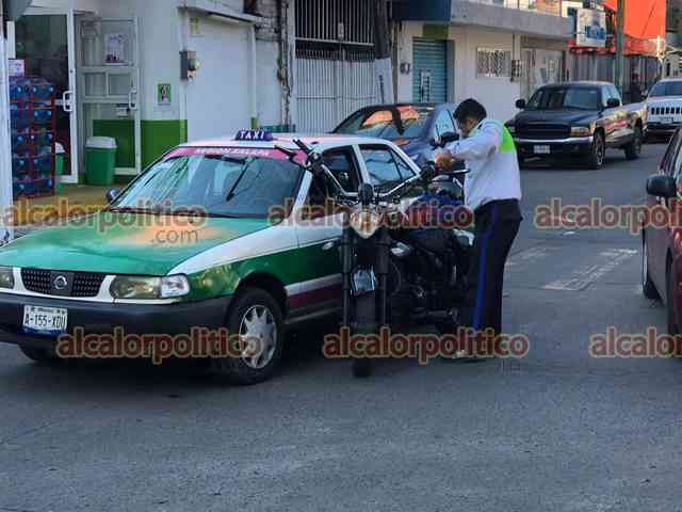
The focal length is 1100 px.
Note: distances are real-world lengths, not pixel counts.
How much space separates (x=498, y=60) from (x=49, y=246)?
86.2 feet

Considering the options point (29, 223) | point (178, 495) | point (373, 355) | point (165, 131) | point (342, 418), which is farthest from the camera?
point (165, 131)

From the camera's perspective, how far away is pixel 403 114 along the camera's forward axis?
16.6 metres

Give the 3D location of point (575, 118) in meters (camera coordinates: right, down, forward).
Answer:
(4.90, -2.86, 22.97)

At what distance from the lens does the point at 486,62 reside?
102ft

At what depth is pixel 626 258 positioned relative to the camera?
489 inches

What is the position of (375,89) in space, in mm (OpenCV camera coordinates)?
(778, -3747, 24750)

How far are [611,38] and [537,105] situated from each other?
62.8 feet

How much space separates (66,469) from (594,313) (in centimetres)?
528

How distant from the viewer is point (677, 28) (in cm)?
5369

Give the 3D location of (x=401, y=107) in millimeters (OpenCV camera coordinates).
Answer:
(921, -2273, 16844)

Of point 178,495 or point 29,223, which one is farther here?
point 29,223

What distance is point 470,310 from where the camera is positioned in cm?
776

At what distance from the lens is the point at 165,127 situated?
17.0 metres

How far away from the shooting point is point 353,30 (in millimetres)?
24047

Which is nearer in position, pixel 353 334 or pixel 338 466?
pixel 338 466

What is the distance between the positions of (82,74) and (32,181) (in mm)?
2915

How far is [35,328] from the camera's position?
668 cm

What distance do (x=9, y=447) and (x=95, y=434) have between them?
464 mm

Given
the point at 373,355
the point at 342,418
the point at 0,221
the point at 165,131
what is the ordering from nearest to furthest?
the point at 342,418, the point at 373,355, the point at 0,221, the point at 165,131

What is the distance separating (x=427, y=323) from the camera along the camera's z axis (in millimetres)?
8000

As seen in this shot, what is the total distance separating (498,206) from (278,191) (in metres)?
1.53

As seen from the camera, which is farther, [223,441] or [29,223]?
[29,223]
